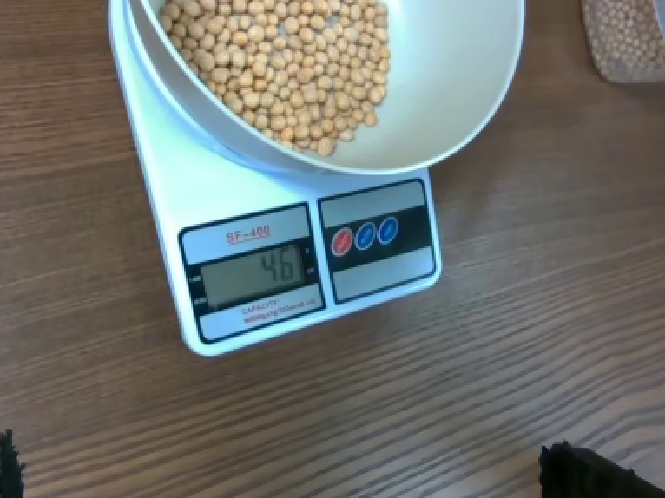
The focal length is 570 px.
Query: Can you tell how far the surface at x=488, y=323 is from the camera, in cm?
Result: around 35.2 cm
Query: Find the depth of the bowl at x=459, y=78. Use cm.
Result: around 25.8 cm
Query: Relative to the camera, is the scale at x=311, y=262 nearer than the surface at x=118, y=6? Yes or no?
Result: no
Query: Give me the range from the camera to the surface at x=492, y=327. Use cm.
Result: around 35.3 cm
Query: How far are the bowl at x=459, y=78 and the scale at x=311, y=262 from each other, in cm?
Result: around 10.9 cm
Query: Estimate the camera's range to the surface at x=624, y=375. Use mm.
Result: around 404 mm
